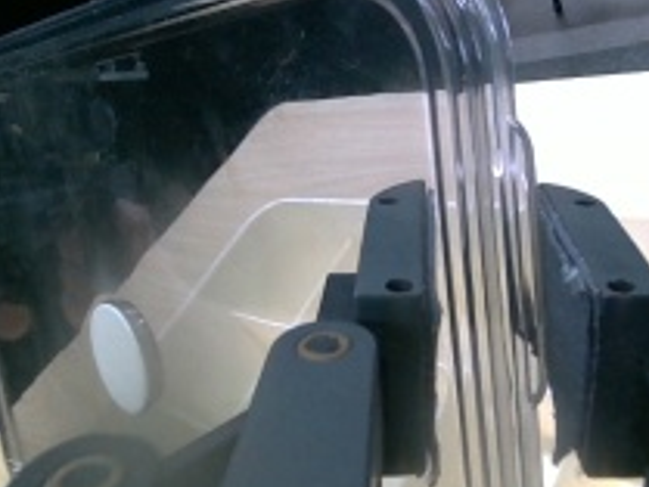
### How far does the surface at 479,66 sit from the surface at 178,255?
approximately 15.7 centimetres

### Depth estimate for the surface at 641,392, please.
approximately 7.3 centimetres

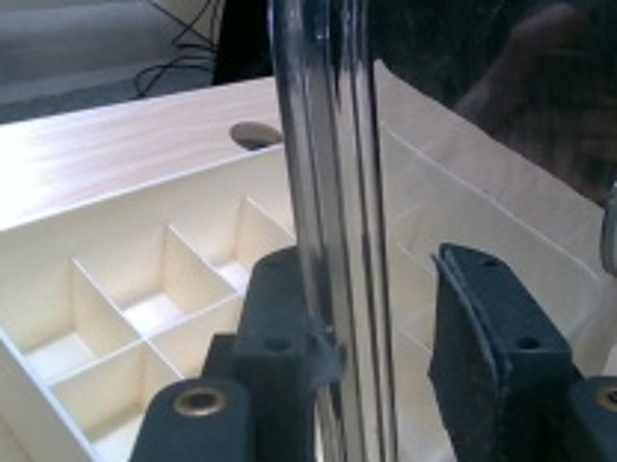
### How far does the surface at 129,199 sit from the tray at 57,303?
approximately 6.3 centimetres

### Depth estimate for the tray at 57,303, please.
approximately 32.2 centimetres

